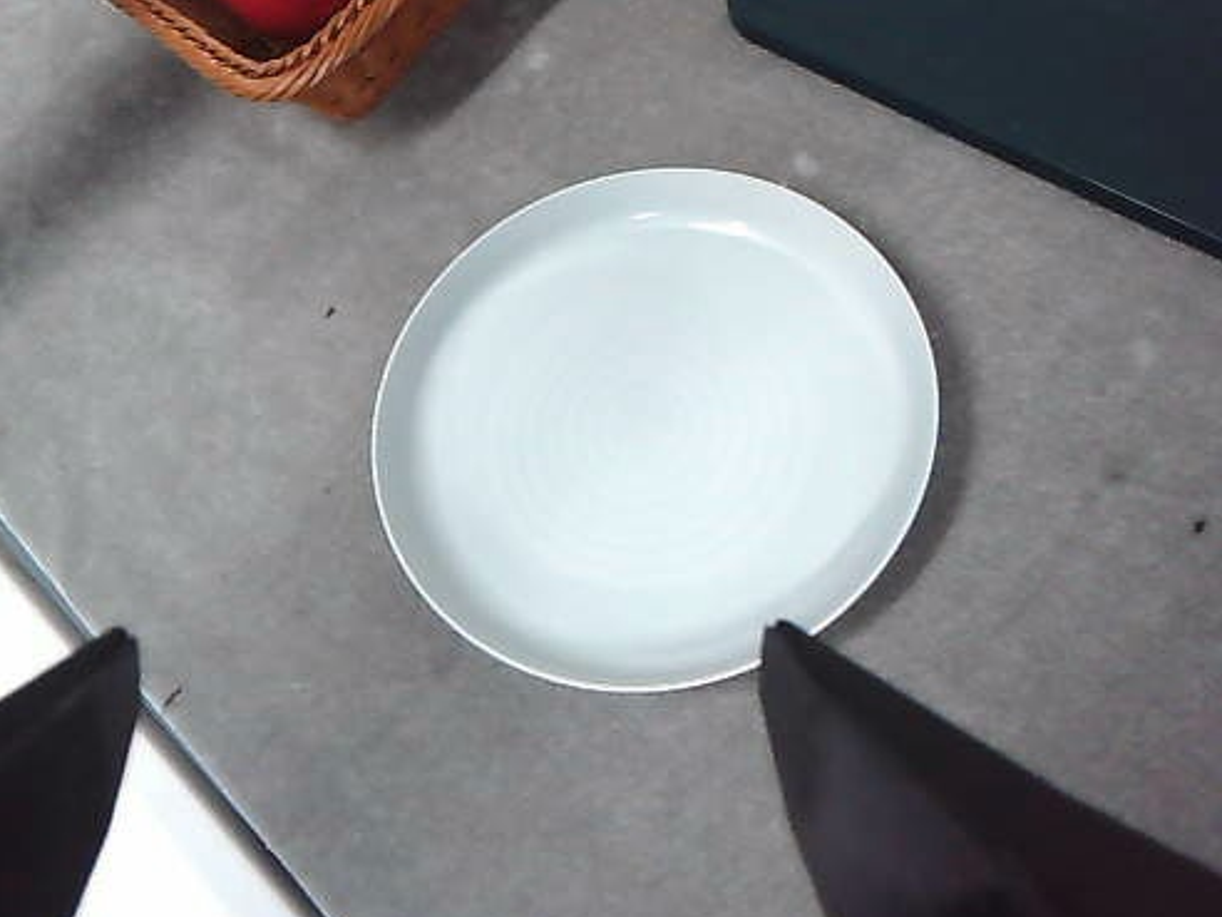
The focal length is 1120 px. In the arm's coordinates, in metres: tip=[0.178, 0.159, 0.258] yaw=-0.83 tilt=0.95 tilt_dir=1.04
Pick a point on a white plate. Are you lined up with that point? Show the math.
White plate: at (656, 423)
Spot straight below the gripper: (762, 891)
Offset right in the image ~ -0.015 m
Offset up in the image ~ 0.144 m
Image right, in the arm's axes = (cos(yaw), sin(yaw)) = (cos(-0.83), sin(-0.83)) = (0.675, -0.738)
Image up, in the arm's axes = (-sin(yaw), cos(yaw)) = (0.738, 0.675)
Move = offset right * image right + offset up * image up = -0.015 * (0.675, -0.738) + 0.144 * (0.738, 0.675) = (0.096, 0.108) m
Target = tip + move = (0.178, 0.159) + (0.096, 0.108) = (0.274, 0.267) m
Length of the move = sqrt(0.096**2 + 0.108**2) = 0.144 m
Lined up (within 0.02 m)? 0.144 >= 0.02, so no
